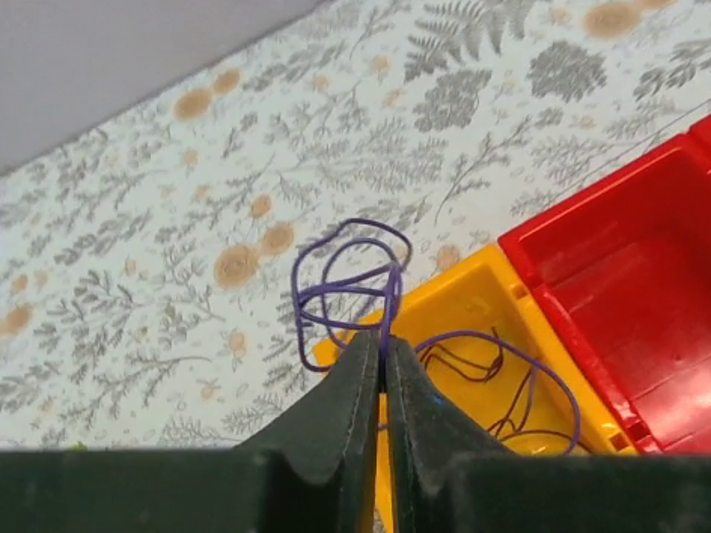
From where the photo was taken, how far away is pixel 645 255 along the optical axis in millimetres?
366

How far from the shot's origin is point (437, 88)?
0.491 meters

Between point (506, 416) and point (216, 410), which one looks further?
point (216, 410)

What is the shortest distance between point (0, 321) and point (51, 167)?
170mm

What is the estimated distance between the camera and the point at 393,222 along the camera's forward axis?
449mm

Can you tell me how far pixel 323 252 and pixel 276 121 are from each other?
0.152 metres

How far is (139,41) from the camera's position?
57.1cm

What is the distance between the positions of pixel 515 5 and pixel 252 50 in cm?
25.8

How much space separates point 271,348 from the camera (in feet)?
1.438

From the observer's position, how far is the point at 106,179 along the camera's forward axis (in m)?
0.588

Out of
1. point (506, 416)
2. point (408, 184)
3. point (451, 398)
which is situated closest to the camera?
point (451, 398)

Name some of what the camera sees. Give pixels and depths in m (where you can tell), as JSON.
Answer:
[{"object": "looped purple cable", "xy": [356, 273]}, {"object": "yellow bin", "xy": [464, 306], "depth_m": 0.342}]

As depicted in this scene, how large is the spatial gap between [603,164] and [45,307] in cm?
48.3

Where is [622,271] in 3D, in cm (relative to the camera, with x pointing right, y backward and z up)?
(17.0, -36.6, -0.3)

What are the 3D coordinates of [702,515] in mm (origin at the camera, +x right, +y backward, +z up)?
(19, -31, -14)

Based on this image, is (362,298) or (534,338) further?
(362,298)

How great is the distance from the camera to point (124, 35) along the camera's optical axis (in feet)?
1.840

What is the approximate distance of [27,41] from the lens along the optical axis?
0.542 meters
